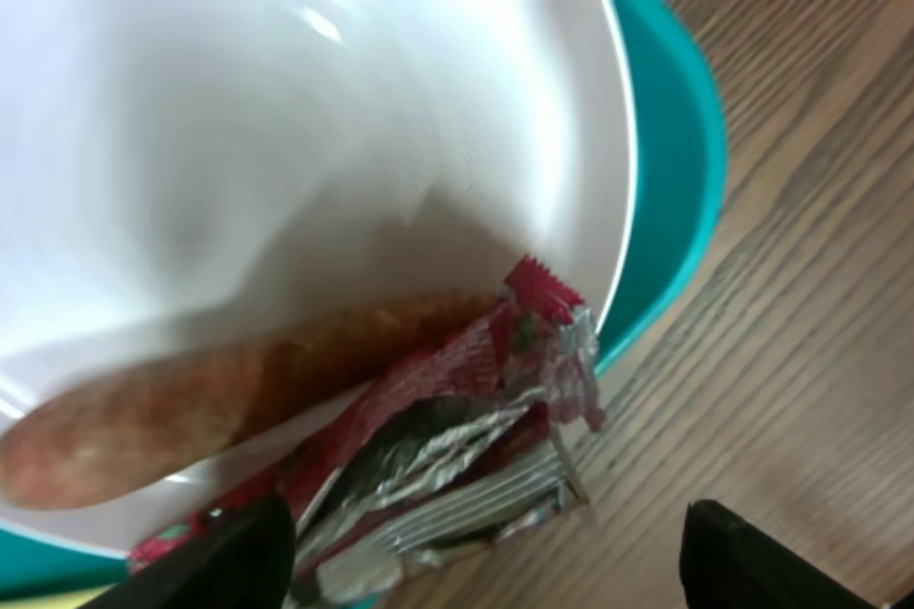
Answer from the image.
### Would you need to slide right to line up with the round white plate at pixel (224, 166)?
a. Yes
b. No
b

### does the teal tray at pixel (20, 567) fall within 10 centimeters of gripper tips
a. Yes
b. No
b

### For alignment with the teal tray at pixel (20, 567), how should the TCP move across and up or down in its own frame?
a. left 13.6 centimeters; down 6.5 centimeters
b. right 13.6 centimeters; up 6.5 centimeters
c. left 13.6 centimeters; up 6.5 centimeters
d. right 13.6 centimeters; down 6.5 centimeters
a

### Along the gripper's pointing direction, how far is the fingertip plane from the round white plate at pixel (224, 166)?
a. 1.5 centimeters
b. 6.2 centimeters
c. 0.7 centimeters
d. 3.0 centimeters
b

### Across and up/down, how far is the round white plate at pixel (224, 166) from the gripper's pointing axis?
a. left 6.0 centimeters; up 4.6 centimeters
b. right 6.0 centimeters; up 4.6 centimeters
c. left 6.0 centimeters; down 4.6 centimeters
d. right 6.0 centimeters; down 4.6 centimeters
a

